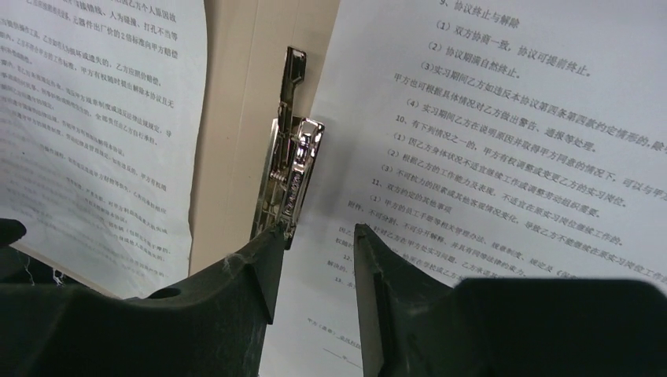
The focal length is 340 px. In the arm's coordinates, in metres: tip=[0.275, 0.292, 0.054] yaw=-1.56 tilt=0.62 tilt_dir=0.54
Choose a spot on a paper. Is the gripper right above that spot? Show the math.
Paper: pixel (103, 59)
Where the gripper would land: (340, 204)
Error right in the picture: about -0.140 m
Error up in the picture: about 0.075 m
Picture right, in the arm's axes = (cos(yaw), sin(yaw)) = (cos(-1.56), sin(-1.56)) = (0.011, -1.000)
Picture up, in the arm's axes = (-sin(yaw), cos(yaw)) = (1.000, 0.011)
Move = error right * picture right + error up * picture up = -0.140 * (0.011, -1.000) + 0.075 * (1.000, 0.011) = (0.073, 0.141) m
Goal = tip + move = (0.275, 0.292) + (0.073, 0.141) = (0.348, 0.433) m
Length of the move = sqrt(0.073^2 + 0.141^2) = 0.159 m
Lined up (within 0.02 m)? 0.159 >= 0.02, so no
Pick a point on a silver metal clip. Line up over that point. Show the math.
Silver metal clip: pixel (295, 140)
Where the gripper would land: (340, 204)
Error right in the picture: about -0.021 m
Error up in the picture: about 0.034 m
Picture right, in the arm's axes = (cos(yaw), sin(yaw)) = (cos(-1.56), sin(-1.56)) = (0.011, -1.000)
Picture up, in the arm's axes = (-sin(yaw), cos(yaw)) = (1.000, 0.011)
Move = error right * picture right + error up * picture up = -0.021 * (0.011, -1.000) + 0.034 * (1.000, 0.011) = (0.034, 0.021) m
Goal = tip + move = (0.275, 0.292) + (0.034, 0.021) = (0.309, 0.313) m
Length of the move = sqrt(0.034^2 + 0.021^2) = 0.040 m
Lined up before moving (within 0.02 m)? 0.040 >= 0.02, so no
